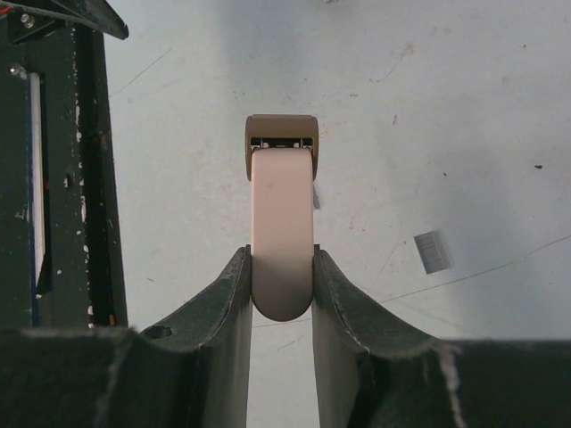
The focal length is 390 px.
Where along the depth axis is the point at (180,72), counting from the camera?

About 34.7 centimetres

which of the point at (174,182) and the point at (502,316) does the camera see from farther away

The point at (174,182)

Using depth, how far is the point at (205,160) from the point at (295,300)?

About 21.6 centimetres

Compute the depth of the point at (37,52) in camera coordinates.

About 40.8 centimetres

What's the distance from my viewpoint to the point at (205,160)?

About 31.9 centimetres

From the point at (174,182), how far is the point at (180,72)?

About 10.3 centimetres

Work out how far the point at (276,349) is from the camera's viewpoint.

About 27.0 centimetres

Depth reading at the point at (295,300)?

About 12.9 centimetres

